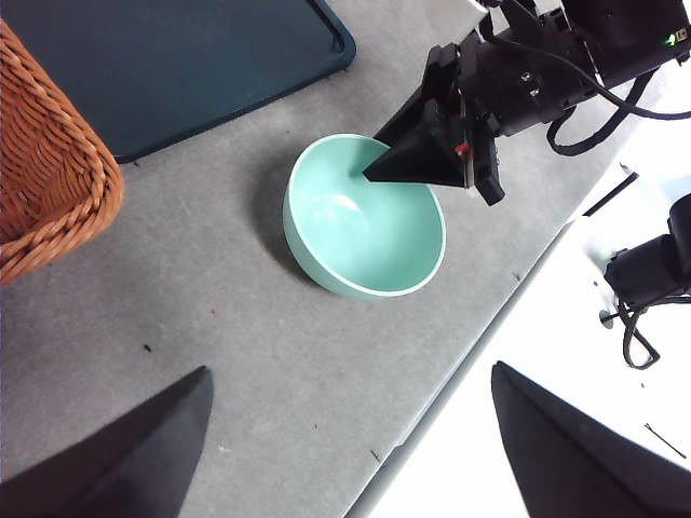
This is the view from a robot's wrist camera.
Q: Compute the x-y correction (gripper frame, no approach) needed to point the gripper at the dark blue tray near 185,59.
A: Move the gripper 12.6 centimeters left and 8.2 centimeters up.
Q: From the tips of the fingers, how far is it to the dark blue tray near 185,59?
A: 32.7 centimeters in a straight line.
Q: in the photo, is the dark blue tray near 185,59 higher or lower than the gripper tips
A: In the photo, the dark blue tray near 185,59 appears higher than the gripper tips.
